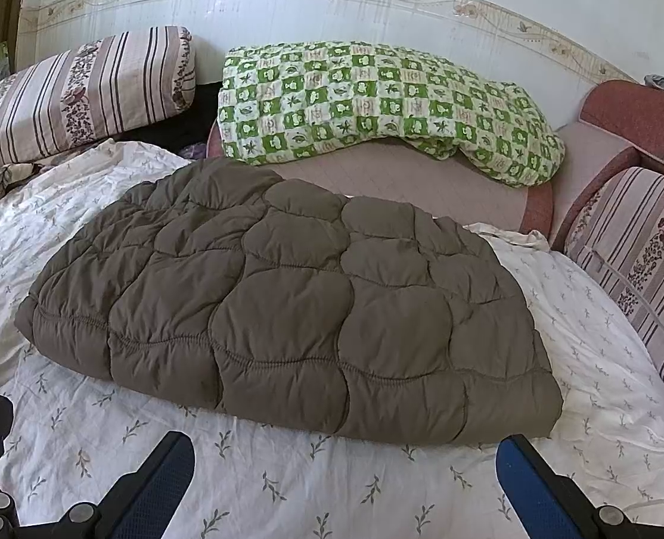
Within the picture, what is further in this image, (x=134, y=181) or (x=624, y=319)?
(x=134, y=181)

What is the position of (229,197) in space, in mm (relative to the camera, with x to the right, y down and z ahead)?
(-118, -86, 410)

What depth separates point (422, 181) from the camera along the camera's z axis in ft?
2.44

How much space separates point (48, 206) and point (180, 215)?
44.8cm

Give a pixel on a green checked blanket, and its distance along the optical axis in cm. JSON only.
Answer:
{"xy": [382, 97], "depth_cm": 63.5}

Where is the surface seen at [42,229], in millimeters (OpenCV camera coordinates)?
(-504, -95, 491)

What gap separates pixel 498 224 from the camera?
0.77 meters

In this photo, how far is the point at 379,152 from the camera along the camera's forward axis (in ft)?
2.38

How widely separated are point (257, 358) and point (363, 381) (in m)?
0.08

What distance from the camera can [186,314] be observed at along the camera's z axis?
26.8 cm

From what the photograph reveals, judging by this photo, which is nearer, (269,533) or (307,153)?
(269,533)

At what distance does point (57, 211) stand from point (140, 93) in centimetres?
31.1

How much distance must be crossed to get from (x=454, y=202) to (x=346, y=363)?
590 mm

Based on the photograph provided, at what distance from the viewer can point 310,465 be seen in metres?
0.26

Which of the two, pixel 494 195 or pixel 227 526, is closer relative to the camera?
pixel 227 526

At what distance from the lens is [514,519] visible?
0.22m

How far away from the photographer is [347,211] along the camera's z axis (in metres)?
0.45

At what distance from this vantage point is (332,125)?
2.165ft
